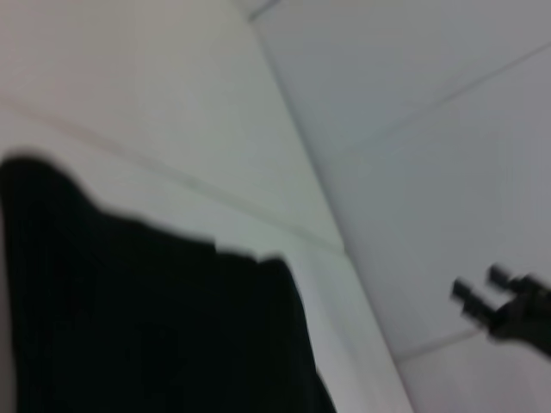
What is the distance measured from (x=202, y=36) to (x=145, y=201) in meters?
0.382

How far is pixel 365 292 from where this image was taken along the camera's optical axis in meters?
0.864

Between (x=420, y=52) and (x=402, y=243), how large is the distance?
0.340 meters

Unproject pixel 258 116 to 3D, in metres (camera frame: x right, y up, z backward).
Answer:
(-0.016, 0.139, -0.777)

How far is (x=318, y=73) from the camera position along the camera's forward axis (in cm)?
102.4

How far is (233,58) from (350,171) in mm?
305

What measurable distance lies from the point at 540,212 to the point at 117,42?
25.87 inches

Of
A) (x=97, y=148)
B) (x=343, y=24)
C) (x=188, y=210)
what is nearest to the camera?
(x=97, y=148)

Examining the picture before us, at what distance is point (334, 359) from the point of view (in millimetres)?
614

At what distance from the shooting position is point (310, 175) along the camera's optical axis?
88.8cm

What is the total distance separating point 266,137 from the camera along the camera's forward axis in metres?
0.762

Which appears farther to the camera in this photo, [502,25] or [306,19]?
[306,19]

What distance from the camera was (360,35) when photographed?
0.994 metres

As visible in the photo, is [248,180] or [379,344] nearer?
[248,180]

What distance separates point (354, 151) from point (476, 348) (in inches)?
15.34

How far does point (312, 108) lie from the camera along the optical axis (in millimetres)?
1020

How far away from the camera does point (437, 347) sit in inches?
33.12

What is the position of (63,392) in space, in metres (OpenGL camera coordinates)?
(-0.104, -0.092, -0.266)

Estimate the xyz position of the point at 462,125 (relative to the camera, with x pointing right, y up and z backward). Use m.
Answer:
(0.322, 0.142, -0.881)

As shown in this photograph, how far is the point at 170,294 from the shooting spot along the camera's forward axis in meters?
0.381

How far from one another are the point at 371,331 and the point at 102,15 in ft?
1.868

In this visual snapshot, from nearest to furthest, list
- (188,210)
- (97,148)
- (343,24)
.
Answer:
1. (97,148)
2. (188,210)
3. (343,24)

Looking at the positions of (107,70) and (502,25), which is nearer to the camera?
(107,70)
